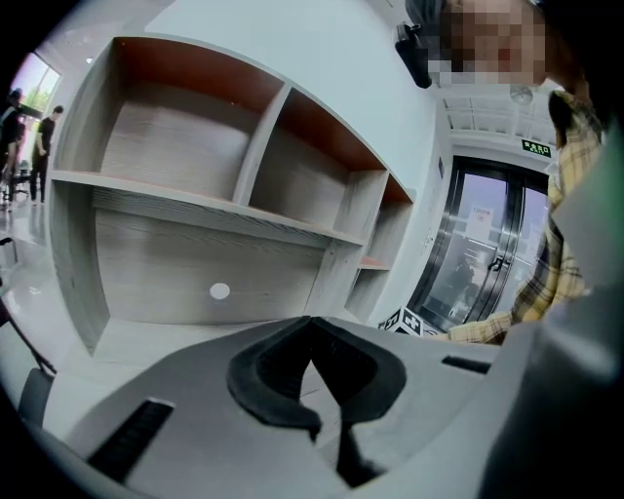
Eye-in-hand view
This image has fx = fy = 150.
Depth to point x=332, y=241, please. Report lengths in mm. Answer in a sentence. I'd say 468 mm.
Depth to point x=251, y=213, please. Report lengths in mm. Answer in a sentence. I'd say 199 mm.
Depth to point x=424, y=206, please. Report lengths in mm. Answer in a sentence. I'd say 1081 mm.
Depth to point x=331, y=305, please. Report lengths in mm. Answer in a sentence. I'd say 435 mm.
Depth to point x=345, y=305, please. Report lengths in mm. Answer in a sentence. I'd say 703 mm.
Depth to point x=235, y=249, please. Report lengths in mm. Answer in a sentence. I'd say 328 mm.
